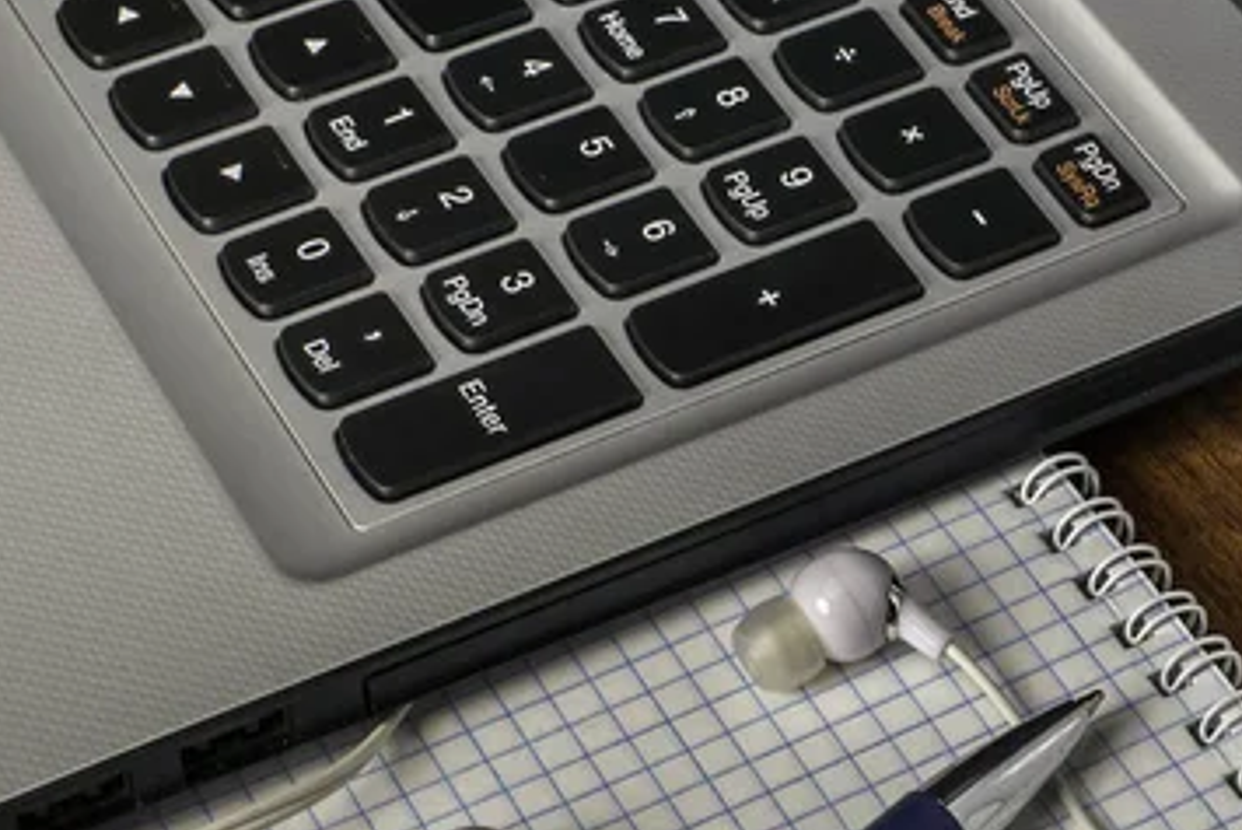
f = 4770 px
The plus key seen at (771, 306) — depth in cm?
Roughly 53.4cm from the viewpoint.

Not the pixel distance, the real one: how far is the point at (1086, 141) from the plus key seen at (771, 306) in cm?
roughly 4.5cm

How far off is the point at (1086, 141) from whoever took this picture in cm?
I'd say 55.4cm.

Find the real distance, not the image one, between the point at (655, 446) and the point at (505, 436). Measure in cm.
~1.7cm

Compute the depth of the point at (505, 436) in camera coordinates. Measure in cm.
It's 52.2cm away.

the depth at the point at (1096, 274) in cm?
Looks like 54.1cm.

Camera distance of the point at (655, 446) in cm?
Maybe 52.5cm.

